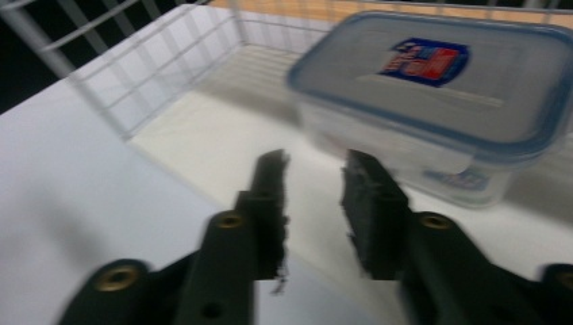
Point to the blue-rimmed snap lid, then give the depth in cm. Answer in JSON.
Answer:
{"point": [438, 102], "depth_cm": 13}
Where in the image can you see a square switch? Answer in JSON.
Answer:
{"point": null}
